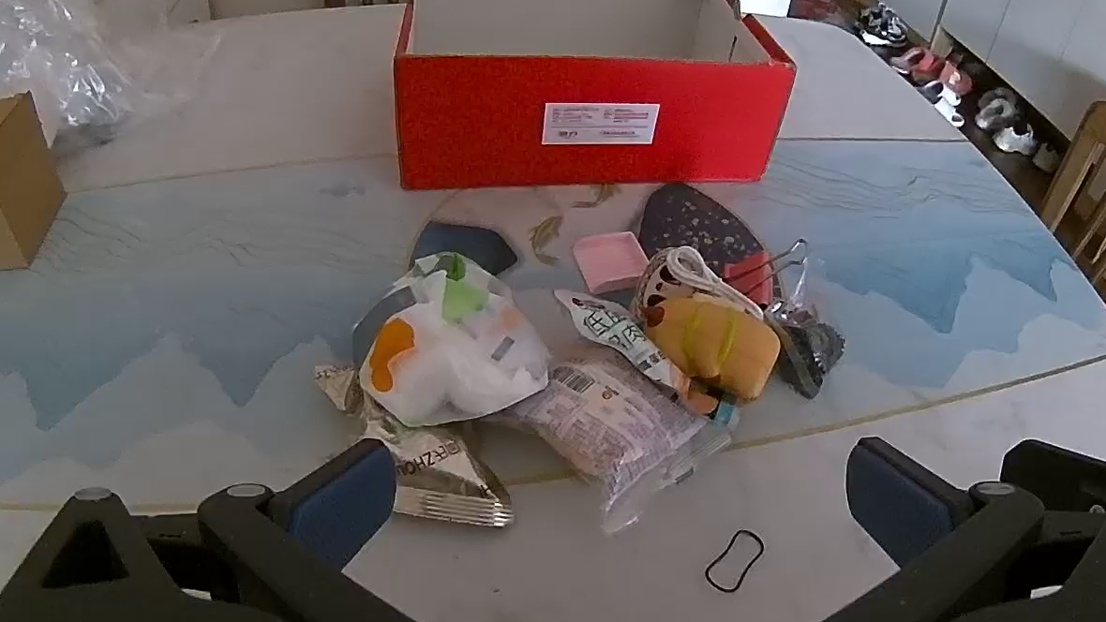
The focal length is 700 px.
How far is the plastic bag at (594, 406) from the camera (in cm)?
35.2
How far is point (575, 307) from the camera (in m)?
0.362
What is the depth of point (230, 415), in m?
0.342
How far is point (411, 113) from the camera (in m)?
0.448
